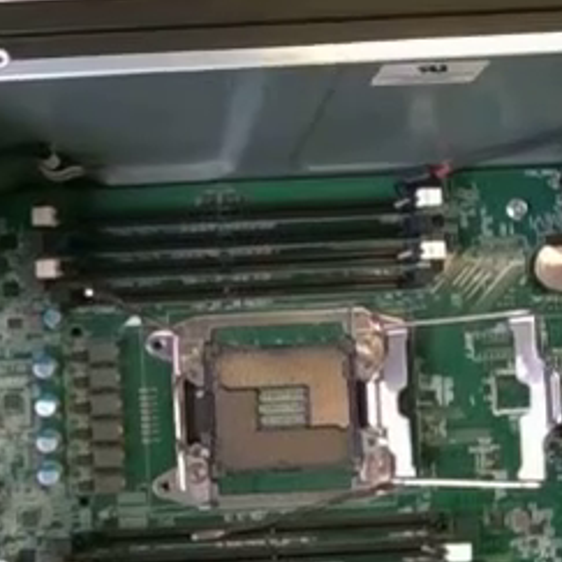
Set the gripper width for the CPU socket at <287, 396>: how wide is it (m)?
Edge to edge, the CPU socket at <287, 396> spans 0.09 m.

Camera-to-CPU socket at <287, 396> range (m)?
Looking through the camera, the CPU socket at <287, 396> is about 0.36 m away.

depth of the green motherboard at <250, 429>
Report lengths in m.
The camera is separated from the green motherboard at <250, 429> by 0.36 m.

